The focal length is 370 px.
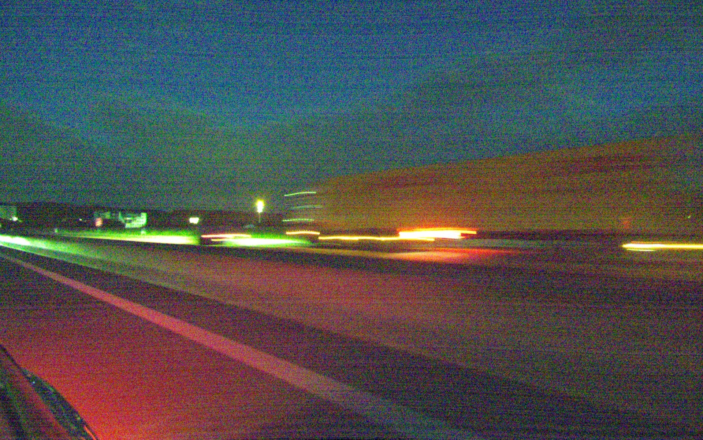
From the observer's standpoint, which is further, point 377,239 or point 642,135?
point 377,239

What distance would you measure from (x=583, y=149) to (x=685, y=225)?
3.65m

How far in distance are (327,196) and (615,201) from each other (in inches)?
533

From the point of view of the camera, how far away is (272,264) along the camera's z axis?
9.37m

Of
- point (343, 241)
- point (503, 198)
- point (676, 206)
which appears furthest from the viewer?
point (343, 241)

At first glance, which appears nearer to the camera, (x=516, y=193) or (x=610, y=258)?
(x=610, y=258)

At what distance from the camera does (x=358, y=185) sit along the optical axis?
1956 centimetres

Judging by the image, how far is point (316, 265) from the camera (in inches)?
324

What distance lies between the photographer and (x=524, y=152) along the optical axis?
14059 millimetres

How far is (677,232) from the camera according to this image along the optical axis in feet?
38.1

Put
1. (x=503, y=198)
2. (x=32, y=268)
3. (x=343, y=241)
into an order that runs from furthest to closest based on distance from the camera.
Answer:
1. (x=343, y=241)
2. (x=503, y=198)
3. (x=32, y=268)

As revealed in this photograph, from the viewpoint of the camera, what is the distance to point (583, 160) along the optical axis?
1274 centimetres

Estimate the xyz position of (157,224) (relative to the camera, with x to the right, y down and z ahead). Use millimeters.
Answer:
(-40300, 1195, 78299)

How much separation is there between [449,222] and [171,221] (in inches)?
2929

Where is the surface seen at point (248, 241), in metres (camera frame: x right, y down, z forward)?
(-5.51, 1.25, 20.60)

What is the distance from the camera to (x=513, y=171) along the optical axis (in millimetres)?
14307

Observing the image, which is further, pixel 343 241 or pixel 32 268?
pixel 343 241

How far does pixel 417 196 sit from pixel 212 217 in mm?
57712

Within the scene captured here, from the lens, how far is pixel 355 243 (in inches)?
786

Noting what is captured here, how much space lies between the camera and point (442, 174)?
16335 millimetres

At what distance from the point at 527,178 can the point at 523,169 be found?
1.16ft

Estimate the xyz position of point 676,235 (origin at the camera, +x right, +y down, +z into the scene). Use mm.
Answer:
(10422, 514, 11506)

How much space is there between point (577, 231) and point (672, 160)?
3556mm
